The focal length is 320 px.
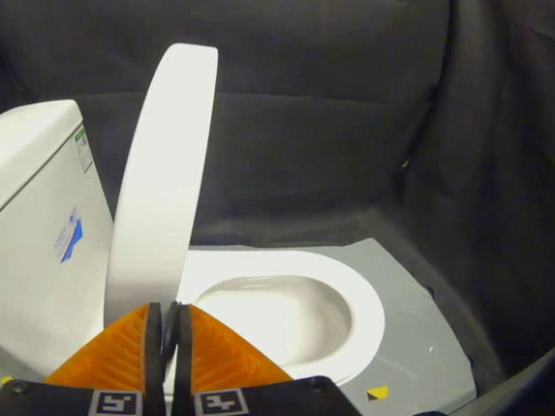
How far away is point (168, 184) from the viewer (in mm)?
126

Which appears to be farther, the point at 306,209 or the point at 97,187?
the point at 306,209

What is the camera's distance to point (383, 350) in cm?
77.5

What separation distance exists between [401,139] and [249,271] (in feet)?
2.537

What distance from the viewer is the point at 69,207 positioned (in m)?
0.324

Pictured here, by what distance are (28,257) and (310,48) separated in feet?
2.639

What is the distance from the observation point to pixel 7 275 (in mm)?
204

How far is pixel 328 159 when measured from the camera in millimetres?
991

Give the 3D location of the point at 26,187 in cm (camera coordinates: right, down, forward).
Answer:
(-23.6, -1.8, 23.4)

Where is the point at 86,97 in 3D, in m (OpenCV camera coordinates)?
(-0.470, -0.326, 0.651)

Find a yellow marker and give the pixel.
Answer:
[377, 392]

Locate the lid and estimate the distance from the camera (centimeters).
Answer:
(163, 183), 12.6 centimeters

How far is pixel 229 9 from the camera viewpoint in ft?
2.011

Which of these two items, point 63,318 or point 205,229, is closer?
point 63,318

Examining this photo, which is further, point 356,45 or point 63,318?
point 356,45

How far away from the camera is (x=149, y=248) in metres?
0.126

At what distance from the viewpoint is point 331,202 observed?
1135mm

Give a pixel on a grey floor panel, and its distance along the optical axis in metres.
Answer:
(415, 328), 0.855 metres

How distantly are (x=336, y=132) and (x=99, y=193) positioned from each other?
2.352 ft

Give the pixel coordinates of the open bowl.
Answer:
[287, 313]

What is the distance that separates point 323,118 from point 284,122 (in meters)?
0.119
